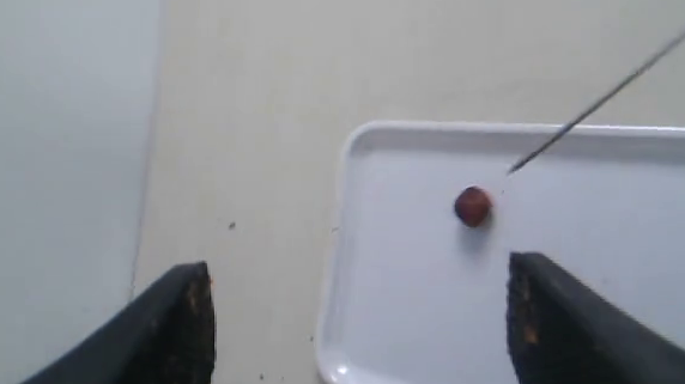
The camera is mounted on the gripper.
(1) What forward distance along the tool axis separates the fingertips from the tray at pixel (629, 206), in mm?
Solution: 212 millimeters
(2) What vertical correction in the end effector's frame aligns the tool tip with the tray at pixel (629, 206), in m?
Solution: down: 0.084 meters
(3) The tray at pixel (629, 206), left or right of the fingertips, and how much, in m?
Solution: right: 0.163 meters
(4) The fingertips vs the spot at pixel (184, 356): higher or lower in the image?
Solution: higher
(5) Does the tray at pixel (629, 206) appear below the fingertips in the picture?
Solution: no
